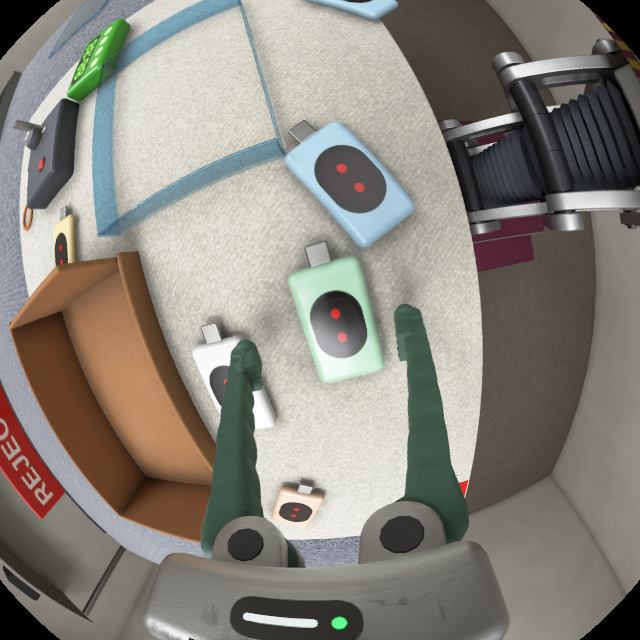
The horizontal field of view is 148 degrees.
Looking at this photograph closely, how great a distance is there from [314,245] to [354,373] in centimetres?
10.0

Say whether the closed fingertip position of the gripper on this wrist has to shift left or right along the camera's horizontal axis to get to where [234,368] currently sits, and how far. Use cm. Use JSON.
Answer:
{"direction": "left", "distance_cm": 5.5}

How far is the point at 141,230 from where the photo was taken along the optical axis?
179 millimetres

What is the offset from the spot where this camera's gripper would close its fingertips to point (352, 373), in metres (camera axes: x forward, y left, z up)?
(0.015, -0.021, -0.029)

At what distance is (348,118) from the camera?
0.15 meters

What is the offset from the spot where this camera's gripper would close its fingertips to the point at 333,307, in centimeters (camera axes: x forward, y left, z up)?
(0.2, -0.6, 2.1)

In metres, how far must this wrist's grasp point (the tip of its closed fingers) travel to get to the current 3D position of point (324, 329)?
0.009

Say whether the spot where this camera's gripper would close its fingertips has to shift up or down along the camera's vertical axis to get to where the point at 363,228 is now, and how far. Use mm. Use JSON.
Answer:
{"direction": "up", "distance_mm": 74}

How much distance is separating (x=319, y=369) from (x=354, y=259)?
0.284ft

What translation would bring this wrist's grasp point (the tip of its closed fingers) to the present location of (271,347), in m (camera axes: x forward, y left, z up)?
(0.028, 0.044, -0.010)

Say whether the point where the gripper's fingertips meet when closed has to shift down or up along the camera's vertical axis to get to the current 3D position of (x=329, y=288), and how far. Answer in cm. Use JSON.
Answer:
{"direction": "up", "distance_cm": 3.4}

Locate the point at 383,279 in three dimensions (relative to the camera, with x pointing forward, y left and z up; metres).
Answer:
(0.181, -0.048, 0.030)

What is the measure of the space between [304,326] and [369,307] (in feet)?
0.16

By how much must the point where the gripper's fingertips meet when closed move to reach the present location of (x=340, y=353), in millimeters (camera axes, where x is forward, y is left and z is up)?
(11, -11, -13)

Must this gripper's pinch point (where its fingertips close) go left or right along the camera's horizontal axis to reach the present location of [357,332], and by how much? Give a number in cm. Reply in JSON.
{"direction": "right", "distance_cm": 2.3}

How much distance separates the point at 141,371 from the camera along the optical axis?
21.9 cm

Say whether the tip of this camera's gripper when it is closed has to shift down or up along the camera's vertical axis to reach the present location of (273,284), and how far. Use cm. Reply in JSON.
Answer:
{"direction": "up", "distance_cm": 4.0}

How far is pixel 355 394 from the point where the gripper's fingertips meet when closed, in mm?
69

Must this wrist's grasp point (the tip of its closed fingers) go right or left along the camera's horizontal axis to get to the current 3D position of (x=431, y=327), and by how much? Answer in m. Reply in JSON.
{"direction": "right", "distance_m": 0.087}

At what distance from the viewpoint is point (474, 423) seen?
21.3 cm
